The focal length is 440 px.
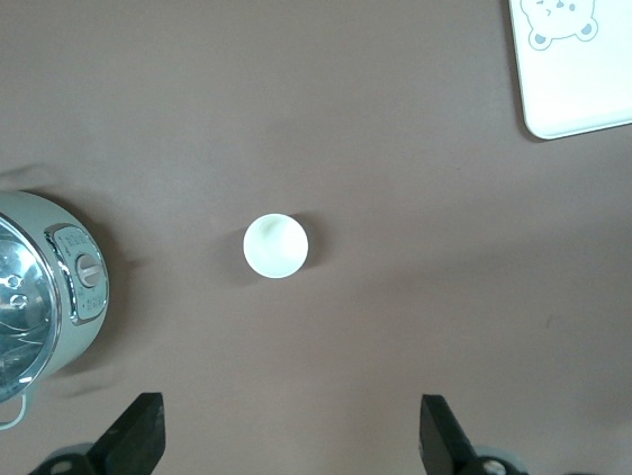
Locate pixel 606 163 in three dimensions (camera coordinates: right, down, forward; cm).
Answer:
(40.3, -10.2, 59.9)

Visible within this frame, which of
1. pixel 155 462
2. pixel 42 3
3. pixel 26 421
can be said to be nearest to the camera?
pixel 155 462

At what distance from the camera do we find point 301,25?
57.7 cm

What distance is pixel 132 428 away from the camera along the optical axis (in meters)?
0.124

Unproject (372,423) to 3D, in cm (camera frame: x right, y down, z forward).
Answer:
(8.4, 27.5, 63.2)

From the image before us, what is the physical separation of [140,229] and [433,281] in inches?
16.32

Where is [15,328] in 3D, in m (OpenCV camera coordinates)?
(-0.381, 0.115, 0.547)

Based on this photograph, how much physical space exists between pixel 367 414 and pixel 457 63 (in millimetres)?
506

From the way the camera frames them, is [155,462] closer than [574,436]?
Yes

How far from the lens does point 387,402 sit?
62.8 cm

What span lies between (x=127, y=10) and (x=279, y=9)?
0.643 feet

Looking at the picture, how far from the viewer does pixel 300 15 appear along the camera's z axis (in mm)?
576

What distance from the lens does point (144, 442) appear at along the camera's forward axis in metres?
0.134

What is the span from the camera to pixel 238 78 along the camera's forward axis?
582mm

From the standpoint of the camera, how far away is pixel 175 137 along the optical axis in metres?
0.589

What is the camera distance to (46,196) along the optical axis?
593mm

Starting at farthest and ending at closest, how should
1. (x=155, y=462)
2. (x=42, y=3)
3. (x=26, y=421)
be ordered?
(x=26, y=421), (x=42, y=3), (x=155, y=462)

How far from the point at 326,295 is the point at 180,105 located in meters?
0.324

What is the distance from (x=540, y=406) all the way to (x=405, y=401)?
20.3 cm

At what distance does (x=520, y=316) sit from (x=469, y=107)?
0.303 m

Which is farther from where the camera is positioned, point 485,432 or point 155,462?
point 485,432

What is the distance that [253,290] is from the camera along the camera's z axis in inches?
24.04

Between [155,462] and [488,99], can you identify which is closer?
[155,462]
